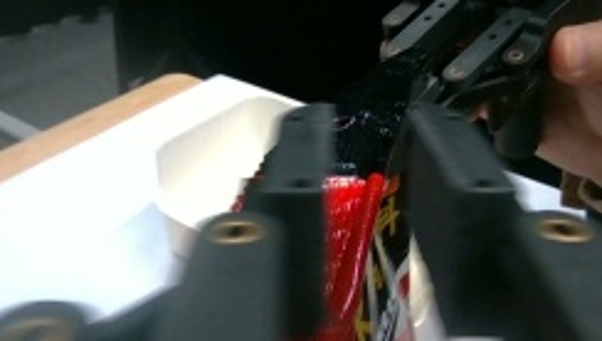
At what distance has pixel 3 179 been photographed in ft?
1.719

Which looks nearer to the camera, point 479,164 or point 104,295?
point 479,164

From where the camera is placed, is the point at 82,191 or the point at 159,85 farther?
the point at 159,85

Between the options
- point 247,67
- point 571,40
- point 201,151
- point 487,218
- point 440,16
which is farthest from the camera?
point 247,67

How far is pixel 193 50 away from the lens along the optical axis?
1.611 m

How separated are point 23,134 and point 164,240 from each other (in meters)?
1.498

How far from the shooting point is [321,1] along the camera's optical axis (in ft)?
4.202

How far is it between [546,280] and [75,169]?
52.6cm

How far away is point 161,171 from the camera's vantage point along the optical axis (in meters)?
0.415

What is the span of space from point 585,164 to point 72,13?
2.671m

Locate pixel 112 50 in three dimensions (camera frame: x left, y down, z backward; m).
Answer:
(0.813, -0.518, -2.374)

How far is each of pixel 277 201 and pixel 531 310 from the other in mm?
39

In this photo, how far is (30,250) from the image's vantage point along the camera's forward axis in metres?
0.434

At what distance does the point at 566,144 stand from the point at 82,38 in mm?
2547

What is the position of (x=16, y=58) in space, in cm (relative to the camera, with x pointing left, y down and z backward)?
(115.3, -45.5, -224.5)

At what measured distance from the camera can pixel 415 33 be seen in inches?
8.60

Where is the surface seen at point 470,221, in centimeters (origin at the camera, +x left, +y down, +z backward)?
(-2.7, 0.8, -8.4)

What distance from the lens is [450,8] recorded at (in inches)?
8.64

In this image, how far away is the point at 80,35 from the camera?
2.496 metres

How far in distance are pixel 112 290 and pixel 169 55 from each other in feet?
4.357

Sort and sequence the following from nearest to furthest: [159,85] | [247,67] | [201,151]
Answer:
[201,151], [159,85], [247,67]

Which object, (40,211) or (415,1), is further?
(40,211)

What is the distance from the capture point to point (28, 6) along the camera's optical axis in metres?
2.368
